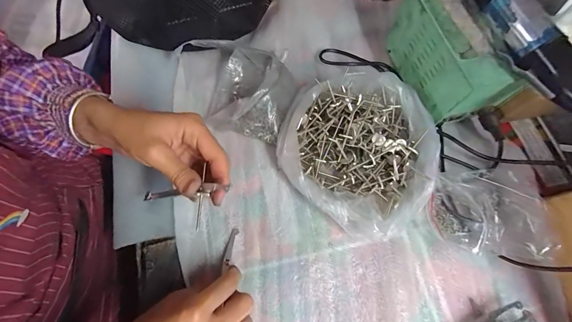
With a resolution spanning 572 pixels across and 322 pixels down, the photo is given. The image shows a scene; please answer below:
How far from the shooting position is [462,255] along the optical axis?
33.3cm

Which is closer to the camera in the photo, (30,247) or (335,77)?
(30,247)

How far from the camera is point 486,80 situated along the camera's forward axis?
0.309m

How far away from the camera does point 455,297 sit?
12.71 inches

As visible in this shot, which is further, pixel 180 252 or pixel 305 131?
pixel 305 131

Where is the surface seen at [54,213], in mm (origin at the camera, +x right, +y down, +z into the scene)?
(-269, 61, 332)

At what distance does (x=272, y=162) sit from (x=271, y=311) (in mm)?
166

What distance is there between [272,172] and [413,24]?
0.252 meters

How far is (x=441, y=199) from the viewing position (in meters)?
0.351

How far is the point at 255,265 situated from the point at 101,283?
0.662 feet

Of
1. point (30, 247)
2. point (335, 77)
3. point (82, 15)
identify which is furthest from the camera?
point (82, 15)

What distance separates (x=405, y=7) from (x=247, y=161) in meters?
0.278

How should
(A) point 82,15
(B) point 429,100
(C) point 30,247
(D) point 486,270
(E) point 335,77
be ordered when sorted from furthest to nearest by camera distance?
(A) point 82,15, (E) point 335,77, (B) point 429,100, (D) point 486,270, (C) point 30,247

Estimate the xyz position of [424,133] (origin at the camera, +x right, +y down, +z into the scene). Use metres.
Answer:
(0.157, -0.031, 0.340)

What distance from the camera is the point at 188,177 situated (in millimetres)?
256

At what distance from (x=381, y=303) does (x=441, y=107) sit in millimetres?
233

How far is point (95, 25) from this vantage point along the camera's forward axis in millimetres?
476

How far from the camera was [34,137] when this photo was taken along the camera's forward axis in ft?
0.947

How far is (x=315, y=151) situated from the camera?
36.0 cm

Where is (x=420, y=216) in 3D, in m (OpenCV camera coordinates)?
(0.154, 0.063, 0.344)

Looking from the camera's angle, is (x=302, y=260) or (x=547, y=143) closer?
(x=302, y=260)

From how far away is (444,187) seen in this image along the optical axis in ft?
1.169

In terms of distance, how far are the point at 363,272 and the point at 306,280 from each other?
2.50 inches
